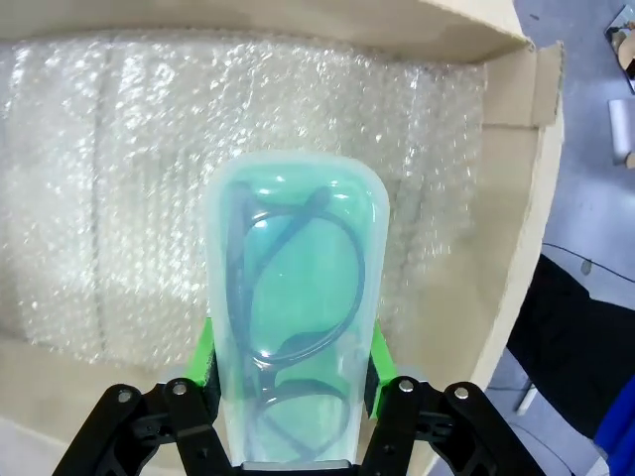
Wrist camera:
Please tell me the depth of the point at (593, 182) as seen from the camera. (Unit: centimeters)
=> The point at (593, 182) sits about 120 cm away.
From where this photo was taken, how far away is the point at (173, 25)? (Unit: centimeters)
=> Somewhere near 17 cm.
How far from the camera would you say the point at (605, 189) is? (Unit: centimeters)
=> Its depth is about 122 cm.
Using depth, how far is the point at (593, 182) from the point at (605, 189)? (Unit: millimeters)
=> Roughly 101 mm.
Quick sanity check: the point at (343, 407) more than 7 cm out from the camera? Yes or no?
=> yes
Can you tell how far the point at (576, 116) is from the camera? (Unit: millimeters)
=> It's about 1110 mm away.
